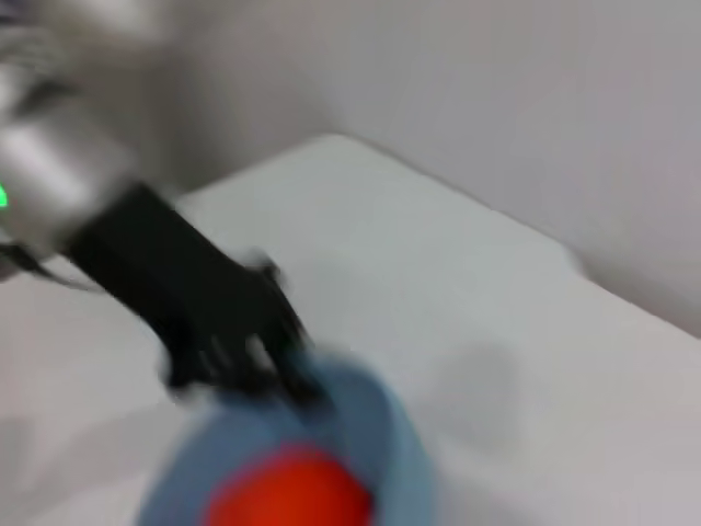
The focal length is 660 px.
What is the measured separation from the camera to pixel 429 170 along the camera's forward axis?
27.24 inches

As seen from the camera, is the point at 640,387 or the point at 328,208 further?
the point at 328,208

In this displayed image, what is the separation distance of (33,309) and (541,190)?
479mm

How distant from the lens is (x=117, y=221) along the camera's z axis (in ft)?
0.98

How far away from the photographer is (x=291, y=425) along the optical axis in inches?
15.11

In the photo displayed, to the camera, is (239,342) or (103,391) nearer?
(239,342)

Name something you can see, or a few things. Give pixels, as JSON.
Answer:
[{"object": "orange", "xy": [290, 491]}, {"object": "bowl", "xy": [383, 438]}]

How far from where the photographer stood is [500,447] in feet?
1.37

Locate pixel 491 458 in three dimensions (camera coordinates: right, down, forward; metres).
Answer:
(0.082, 0.120, 0.412)

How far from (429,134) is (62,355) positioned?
393mm

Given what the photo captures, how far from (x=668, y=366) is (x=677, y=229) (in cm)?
10.1

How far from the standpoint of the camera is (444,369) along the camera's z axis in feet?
1.55

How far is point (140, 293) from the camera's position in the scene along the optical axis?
30.7 centimetres

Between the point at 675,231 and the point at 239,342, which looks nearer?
the point at 239,342

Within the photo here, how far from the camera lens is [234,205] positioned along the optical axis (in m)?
0.72

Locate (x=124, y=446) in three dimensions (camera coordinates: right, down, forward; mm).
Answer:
(-165, 129, 474)

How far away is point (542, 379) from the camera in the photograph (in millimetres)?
454

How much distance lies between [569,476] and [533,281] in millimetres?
181
